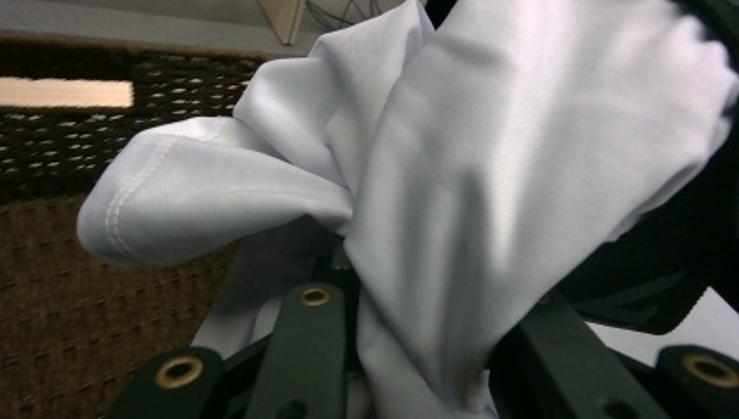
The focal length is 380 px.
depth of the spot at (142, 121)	28.0cm
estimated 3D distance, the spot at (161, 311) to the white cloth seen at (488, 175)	26.1cm
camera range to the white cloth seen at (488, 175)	6.5cm
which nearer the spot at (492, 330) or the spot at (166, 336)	The spot at (492, 330)
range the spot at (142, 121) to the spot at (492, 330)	29.9cm
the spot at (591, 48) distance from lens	7.0cm
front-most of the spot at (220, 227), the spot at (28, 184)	The spot at (220, 227)
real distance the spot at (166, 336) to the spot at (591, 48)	27.5cm
